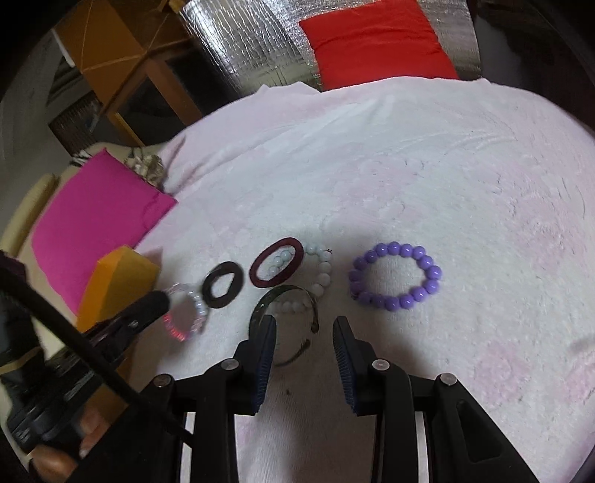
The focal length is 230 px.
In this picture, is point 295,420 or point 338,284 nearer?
point 295,420

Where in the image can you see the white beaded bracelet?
[322, 275]

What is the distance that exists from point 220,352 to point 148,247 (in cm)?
30.2

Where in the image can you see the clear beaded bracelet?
[186,310]

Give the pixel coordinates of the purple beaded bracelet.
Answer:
(396, 276)

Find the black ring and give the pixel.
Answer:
(222,284)

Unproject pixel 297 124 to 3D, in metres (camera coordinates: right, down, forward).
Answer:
(-0.007, -0.256, 0.370)

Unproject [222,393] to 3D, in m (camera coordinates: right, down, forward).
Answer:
(-0.025, 0.041, 0.060)

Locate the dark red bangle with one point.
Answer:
(276, 266)

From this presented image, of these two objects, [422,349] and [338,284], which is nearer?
[422,349]

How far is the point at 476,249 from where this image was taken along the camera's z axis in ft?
0.408

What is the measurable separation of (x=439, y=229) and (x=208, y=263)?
0.745 feet

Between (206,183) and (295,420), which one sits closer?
(295,420)

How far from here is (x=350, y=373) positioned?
0.263 ft

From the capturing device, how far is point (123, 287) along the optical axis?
0.220 metres

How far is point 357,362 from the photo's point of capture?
8.5cm

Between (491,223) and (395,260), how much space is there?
0.284ft

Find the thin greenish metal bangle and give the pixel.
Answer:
[285, 308]

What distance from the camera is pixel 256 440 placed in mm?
117

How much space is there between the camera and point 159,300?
5.91 inches

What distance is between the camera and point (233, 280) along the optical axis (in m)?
0.209

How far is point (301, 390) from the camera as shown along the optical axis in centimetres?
12.9

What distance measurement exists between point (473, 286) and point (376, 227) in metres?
0.087
